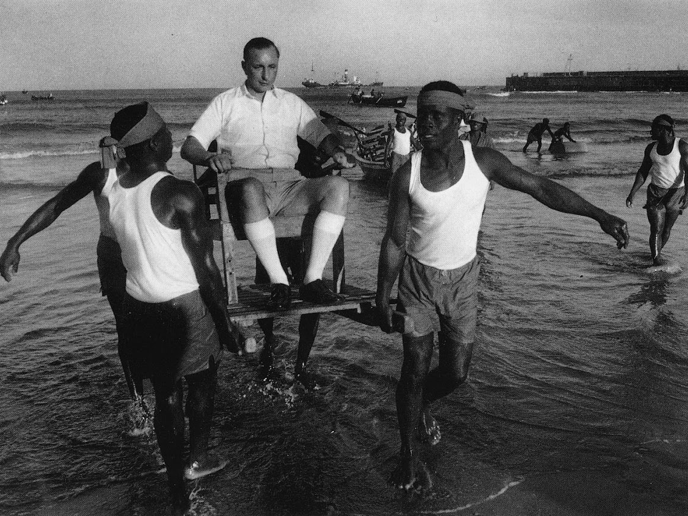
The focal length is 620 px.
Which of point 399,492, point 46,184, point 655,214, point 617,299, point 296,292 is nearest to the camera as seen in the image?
point 399,492

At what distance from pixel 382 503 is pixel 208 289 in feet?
5.17

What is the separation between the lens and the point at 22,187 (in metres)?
17.6

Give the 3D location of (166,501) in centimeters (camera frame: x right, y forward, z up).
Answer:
(-105, 372, -144)

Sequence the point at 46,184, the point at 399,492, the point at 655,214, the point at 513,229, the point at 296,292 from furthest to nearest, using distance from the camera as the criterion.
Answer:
the point at 46,184
the point at 513,229
the point at 655,214
the point at 296,292
the point at 399,492

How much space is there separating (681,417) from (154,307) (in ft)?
11.8

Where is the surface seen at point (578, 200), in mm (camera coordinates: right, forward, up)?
(1305, 3459, 317)

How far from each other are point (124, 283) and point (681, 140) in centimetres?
738

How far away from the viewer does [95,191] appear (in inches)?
168

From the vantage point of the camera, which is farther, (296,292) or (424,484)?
(296,292)

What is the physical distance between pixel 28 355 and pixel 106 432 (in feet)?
6.17

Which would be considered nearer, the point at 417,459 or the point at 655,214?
the point at 417,459

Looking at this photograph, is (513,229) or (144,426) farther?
(513,229)

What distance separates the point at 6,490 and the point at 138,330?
159cm

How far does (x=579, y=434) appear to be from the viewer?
418cm

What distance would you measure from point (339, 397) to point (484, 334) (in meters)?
1.83

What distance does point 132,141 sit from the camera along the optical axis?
3.03m

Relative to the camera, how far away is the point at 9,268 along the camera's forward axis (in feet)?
12.6

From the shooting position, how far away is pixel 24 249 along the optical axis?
9.76 m

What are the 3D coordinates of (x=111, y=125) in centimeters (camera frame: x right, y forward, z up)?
(-117, 316, 66)

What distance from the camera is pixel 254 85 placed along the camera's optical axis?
4.43 m

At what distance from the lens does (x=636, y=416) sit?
4.38 meters

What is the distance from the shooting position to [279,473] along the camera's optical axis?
394 cm
